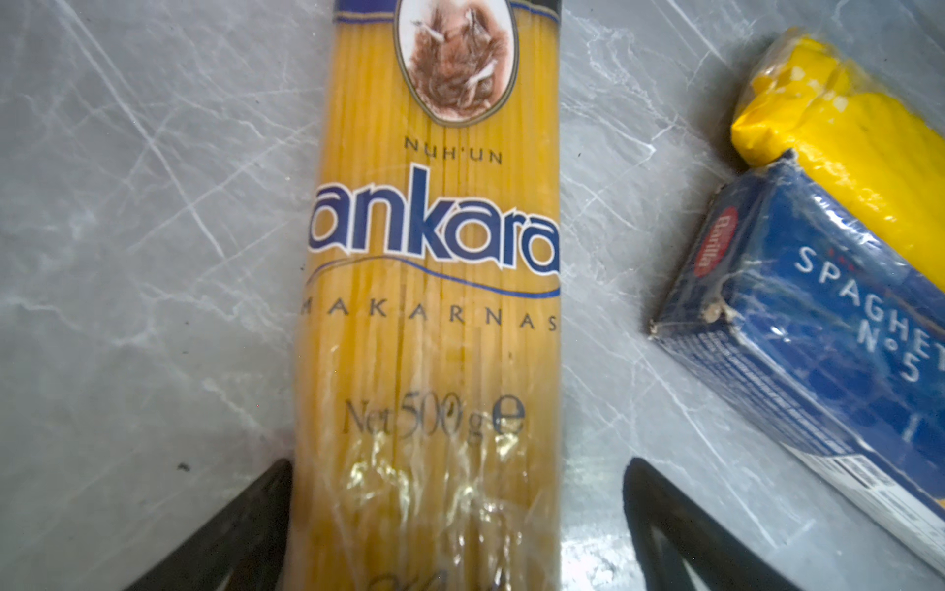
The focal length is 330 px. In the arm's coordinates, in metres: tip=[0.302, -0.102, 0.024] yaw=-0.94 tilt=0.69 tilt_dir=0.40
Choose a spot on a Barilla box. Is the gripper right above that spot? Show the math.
Barilla box: at (802, 318)
Spot straight below the gripper: (458, 481)
Offset right in the picture ≈ 0.099 m
Offset up in the picture ≈ 0.043 m
Picture right, in the arm's axes = (cos(yaw), sin(yaw)) = (cos(-0.94), sin(-0.94)) = (0.590, -0.808)
Picture up, in the arm's axes = (-sin(yaw), cos(yaw)) = (0.808, 0.590)
Move = offset right × picture right + offset up × picture up = 0.099 × (0.590, -0.808) + 0.043 × (0.808, 0.590) = (0.093, -0.055) m
Target = tip + move = (0.302, -0.102) + (0.093, -0.055) = (0.395, -0.157) m
Distance to move = √(0.093² + (-0.055)²) = 0.108 m
Lined up (within 0.02 m)? 0.108 ≥ 0.02, so no
